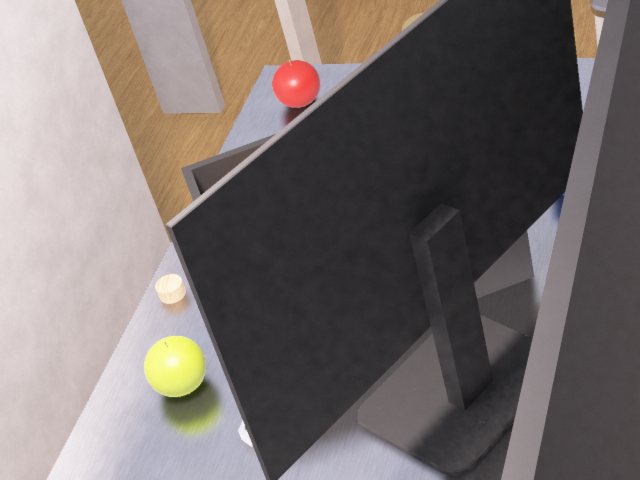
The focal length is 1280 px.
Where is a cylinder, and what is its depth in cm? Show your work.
Pixel: (170, 288)
Edges: (165, 276), (175, 301)
Apparent size = √((175 − 165)² + (301 − 276)²) = 27 px
Actual size ≈ 3.9 cm
Depth = focal length × actual size / apparent size = 1280 × 3.9 / 27 = 184.9 cm
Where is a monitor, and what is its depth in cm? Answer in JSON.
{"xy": [390, 237], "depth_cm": 133.3}
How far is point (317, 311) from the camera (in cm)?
128.3
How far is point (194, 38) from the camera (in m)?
3.610
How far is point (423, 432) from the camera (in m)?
1.498
